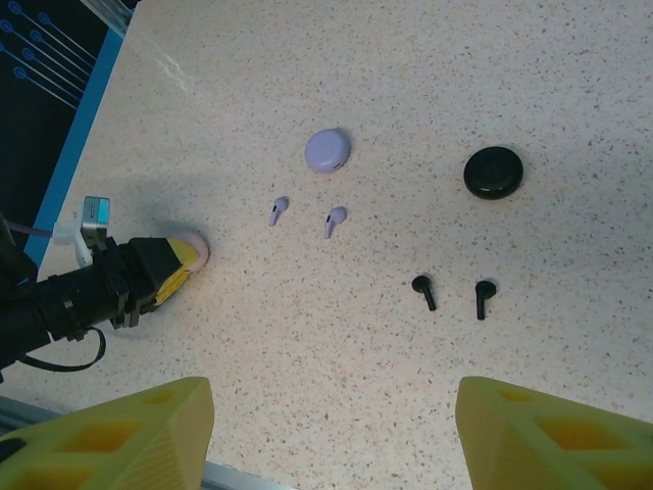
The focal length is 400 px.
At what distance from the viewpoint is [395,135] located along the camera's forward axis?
420 mm

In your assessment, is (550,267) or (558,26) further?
(558,26)

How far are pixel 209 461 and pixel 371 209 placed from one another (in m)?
0.293

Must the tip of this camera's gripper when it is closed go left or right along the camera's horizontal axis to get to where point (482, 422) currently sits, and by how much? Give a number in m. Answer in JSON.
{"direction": "right", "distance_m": 0.029}

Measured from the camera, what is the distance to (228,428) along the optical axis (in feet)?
1.273

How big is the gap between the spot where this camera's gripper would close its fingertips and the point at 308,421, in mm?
292

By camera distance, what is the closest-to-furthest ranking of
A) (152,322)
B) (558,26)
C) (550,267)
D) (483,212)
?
1. (550,267)
2. (483,212)
3. (558,26)
4. (152,322)

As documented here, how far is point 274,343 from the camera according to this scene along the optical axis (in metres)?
0.397

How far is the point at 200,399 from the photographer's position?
0.086m

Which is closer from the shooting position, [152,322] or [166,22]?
[152,322]

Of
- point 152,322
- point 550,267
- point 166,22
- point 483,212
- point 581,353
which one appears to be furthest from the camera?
point 166,22

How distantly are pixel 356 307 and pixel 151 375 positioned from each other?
0.829 ft

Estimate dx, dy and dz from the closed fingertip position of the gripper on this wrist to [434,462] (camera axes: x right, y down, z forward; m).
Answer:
(0.081, 0.132, 0.215)

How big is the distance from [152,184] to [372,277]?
0.356 m

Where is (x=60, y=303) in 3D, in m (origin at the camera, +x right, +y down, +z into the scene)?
(-0.235, 0.048, 0.348)

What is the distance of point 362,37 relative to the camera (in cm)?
48.4

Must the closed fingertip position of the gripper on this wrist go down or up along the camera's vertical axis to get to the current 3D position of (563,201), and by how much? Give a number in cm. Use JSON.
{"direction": "up", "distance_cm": 7.4}

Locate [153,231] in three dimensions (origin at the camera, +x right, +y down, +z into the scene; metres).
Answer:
(-0.229, -0.023, 0.523)

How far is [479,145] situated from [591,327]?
0.607 feet

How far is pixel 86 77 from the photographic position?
73.9 centimetres

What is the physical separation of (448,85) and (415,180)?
0.366ft

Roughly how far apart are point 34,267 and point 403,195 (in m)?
0.346

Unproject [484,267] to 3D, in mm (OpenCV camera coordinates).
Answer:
(133, 16, 341)

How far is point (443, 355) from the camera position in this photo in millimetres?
331

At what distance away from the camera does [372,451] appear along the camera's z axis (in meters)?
0.328

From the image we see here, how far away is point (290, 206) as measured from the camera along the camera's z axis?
44.5 cm

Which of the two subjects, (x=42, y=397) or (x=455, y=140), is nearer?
(x=455, y=140)
